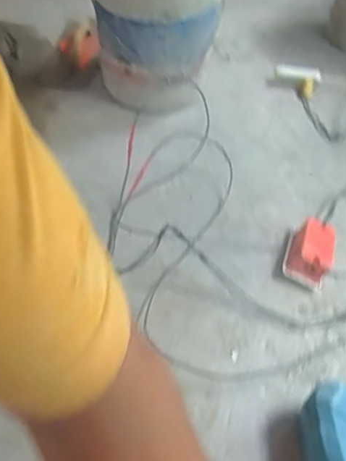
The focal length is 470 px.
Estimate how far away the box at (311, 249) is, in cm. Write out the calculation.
Edges: (325, 222), (295, 282)
True size: about 11.8 cm
Apparent size = sqrt((325 - 295)^2 + (282 - 222)^2) = 67 px
Depth = focal length * true size / apparent size = 470 * 11.8 / 67 = 82.8 cm
